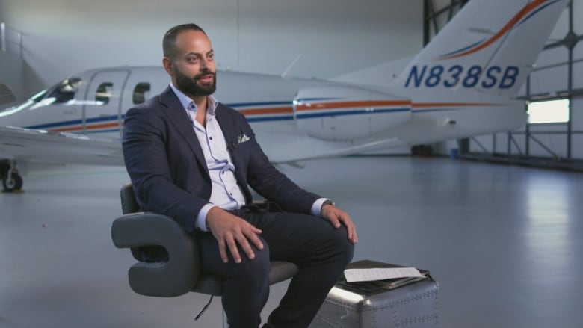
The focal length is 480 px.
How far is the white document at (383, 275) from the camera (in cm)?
230.7
